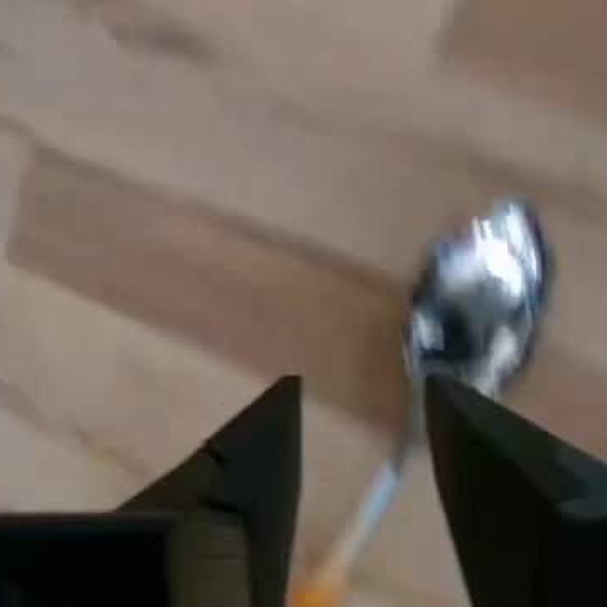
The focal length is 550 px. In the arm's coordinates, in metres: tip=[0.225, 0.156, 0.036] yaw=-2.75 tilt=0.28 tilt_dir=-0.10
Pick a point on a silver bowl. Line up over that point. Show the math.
Silver bowl: pixel (483, 300)
Spot straight below the gripper: (395, 330)
Offset right in the image ≈ 0.024 m
Offset up in the image ≈ 0.010 m
Image right, in the arm's axes = (cos(yaw), sin(yaw)) = (cos(-2.75), sin(-2.75)) = (-0.924, -0.382)
Image up, in the arm's axes = (-sin(yaw), cos(yaw)) = (0.382, -0.924)
Move = offset right × image right + offset up × image up = 0.024 × (-0.924, -0.382) + 0.010 × (0.382, -0.924) = (-0.018, -0.018) m
Goal = tip + move = (0.225, 0.156) + (-0.018, -0.018) = (0.207, 0.138) m
Distance to move = √((-0.018)² + (-0.018)²) = 0.025 m
Lined up already (within 0.02 m)? 0.025 ≥ 0.02, so no
